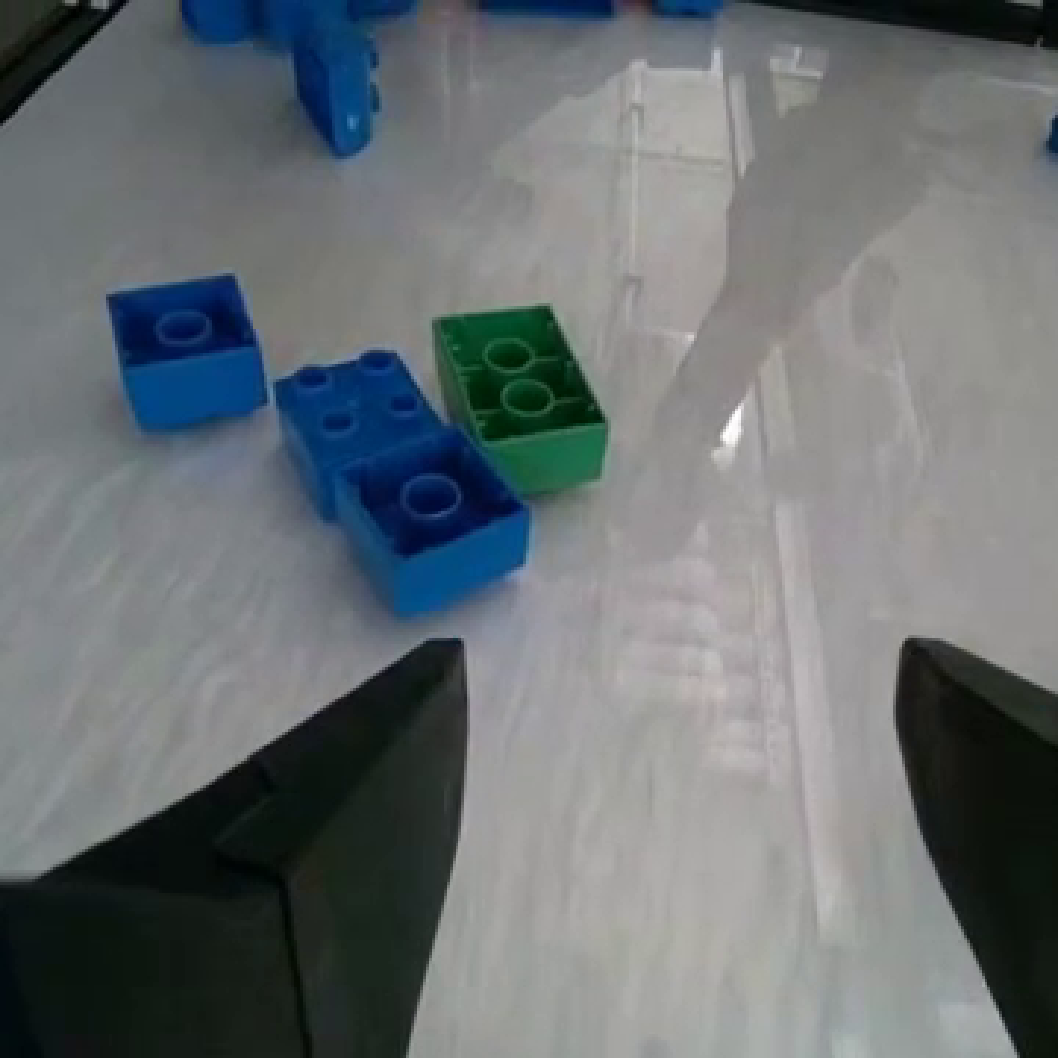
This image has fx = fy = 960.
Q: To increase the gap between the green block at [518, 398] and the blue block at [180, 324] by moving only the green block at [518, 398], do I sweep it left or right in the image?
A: Right
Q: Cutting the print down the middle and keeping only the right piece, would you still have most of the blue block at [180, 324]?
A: No
